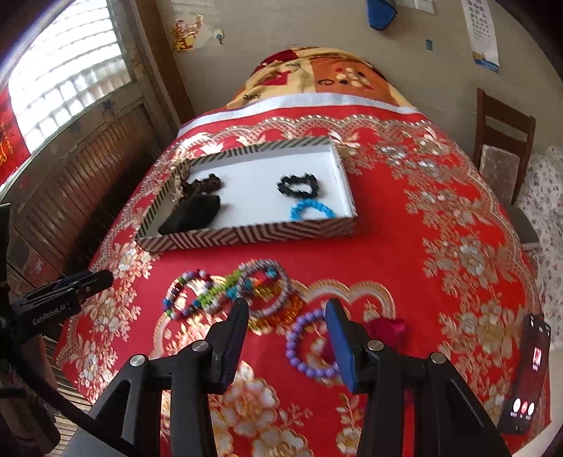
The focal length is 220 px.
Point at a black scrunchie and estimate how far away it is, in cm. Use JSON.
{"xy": [309, 180], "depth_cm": 33.2}
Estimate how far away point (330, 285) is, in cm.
23.4
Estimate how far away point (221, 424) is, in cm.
15.9
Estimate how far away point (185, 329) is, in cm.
23.0
